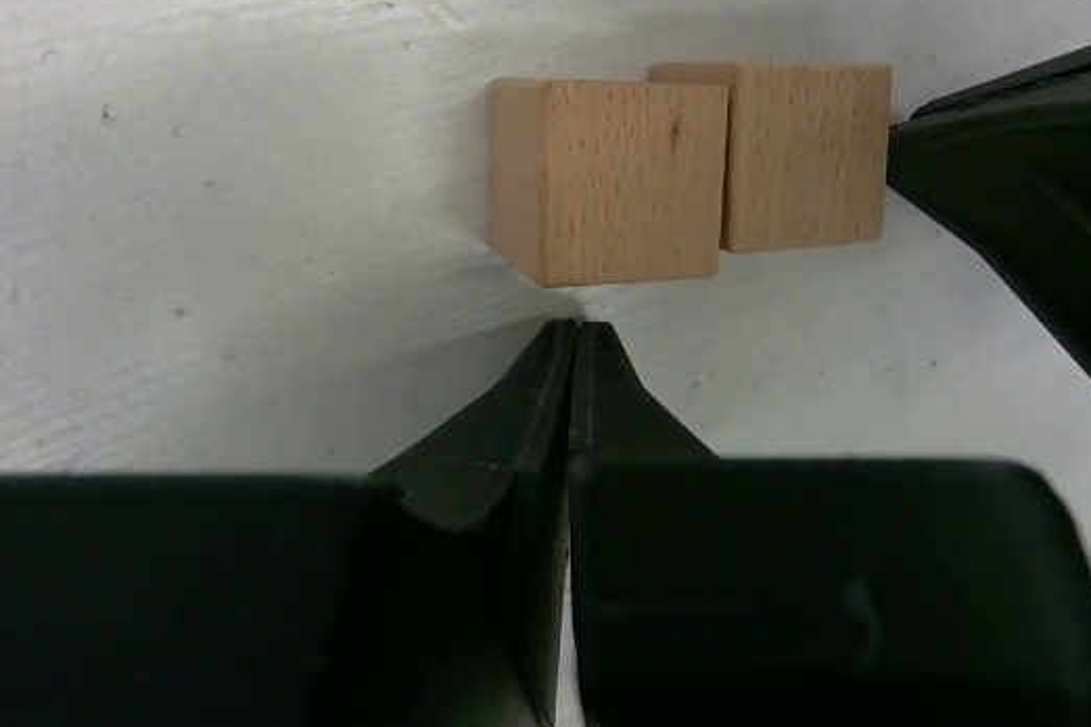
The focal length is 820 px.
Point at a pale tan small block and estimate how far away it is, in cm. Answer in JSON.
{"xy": [605, 166], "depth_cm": 11.7}
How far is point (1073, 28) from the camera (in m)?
0.184
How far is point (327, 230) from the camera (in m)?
0.131
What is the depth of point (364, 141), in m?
0.131
